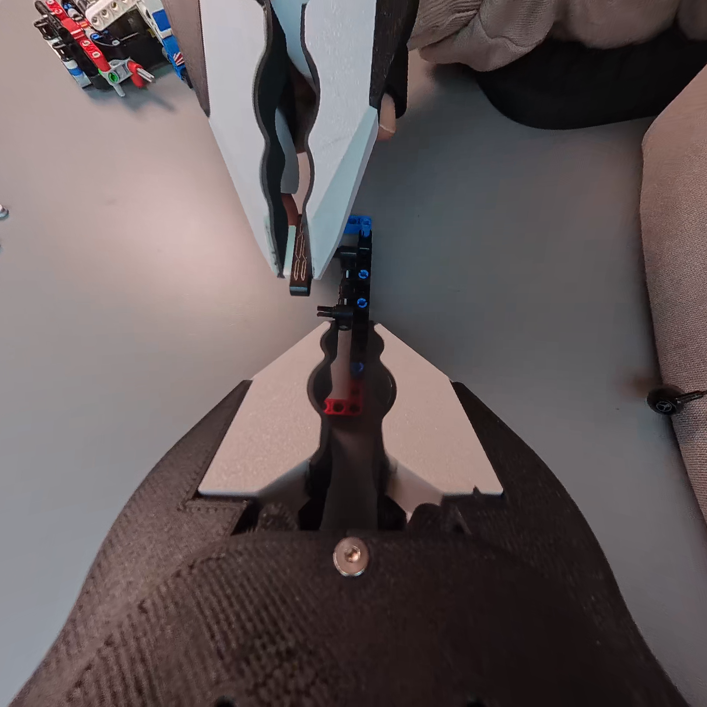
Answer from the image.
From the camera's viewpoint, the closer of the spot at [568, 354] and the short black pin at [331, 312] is the short black pin at [331, 312].
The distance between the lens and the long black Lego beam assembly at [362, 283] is 15.0 centimeters.
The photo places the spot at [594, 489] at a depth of 13.7 centimeters.
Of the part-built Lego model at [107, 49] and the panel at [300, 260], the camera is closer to the panel.
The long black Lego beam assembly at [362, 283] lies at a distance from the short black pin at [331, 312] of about 2.7 centimeters.
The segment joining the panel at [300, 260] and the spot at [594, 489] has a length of 17.0 centimeters.
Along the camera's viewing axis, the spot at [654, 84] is 20.4 centimeters out.
